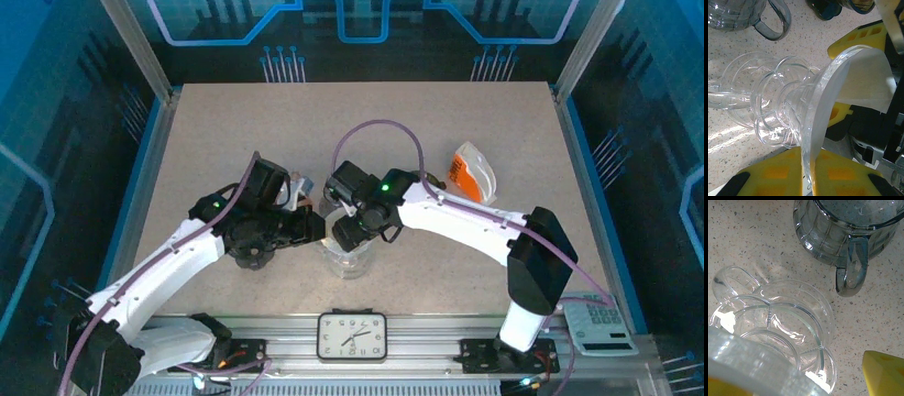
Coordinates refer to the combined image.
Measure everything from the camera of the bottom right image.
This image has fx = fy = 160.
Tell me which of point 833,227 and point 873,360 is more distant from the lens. Point 833,227 is farther.
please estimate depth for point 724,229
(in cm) Around 19.6 cm.
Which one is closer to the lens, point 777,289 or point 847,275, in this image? Point 847,275 is nearer.
